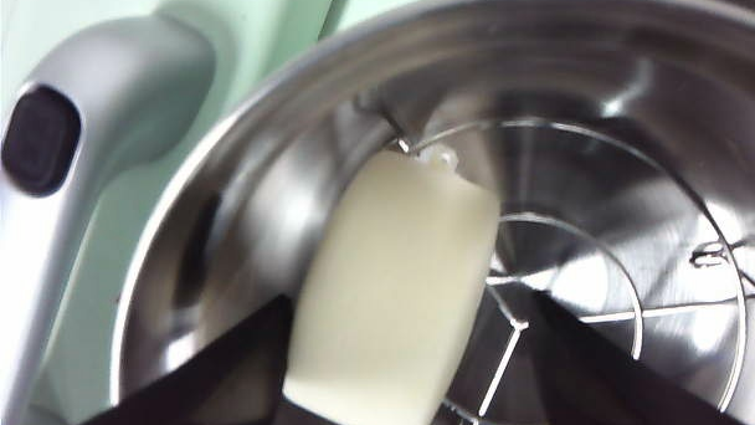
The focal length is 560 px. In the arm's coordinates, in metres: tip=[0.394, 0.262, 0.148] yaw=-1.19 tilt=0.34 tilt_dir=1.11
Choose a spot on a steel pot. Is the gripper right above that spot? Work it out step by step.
Steel pot: at (596, 6)
Spot straight below the gripper: (411, 313)
Gap right in the image: about 0.034 m
Gap up in the image: about 0.060 m
Image right, in the arm's axes = (cos(yaw), sin(yaw)) = (cos(-1.19), sin(-1.19)) = (0.372, -0.928)
Image up, in the arm's axes = (-sin(yaw), cos(yaw)) = (0.928, 0.372)
Move = gap right * image right + gap up * image up = 0.034 * (0.372, -0.928) + 0.060 * (0.928, 0.372) = (0.068, -0.009) m
New position = tip + move = (0.394, 0.262) + (0.068, -0.009) = (0.462, 0.253) m
Distance to move = sqrt(0.068^2 + (-0.009)^2) = 0.069 m
Lined up (within 0.02 m)? 0.069 >= 0.02, so no
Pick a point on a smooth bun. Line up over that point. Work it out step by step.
Smooth bun: at (397, 241)
Spot straight below the gripper: (411, 313)
Gap right in the image: about 0.001 m
Gap up in the image: about 0.020 m
Image right, in the arm's axes = (cos(yaw), sin(yaw)) = (cos(-1.19), sin(-1.19)) = (0.372, -0.928)
Image up, in the arm's axes = (-sin(yaw), cos(yaw)) = (0.928, 0.372)
Move = gap right * image right + gap up * image up = 0.001 * (0.372, -0.928) + 0.020 * (0.928, 0.372) = (0.019, 0.007) m
New position = tip + move = (0.394, 0.262) + (0.019, 0.007) = (0.413, 0.269) m
Distance to move = sqrt(0.019^2 + 0.007^2) = 0.02025 m
Lined up before the move (within 0.02 m)? 0.02025 >= 0.02, so no
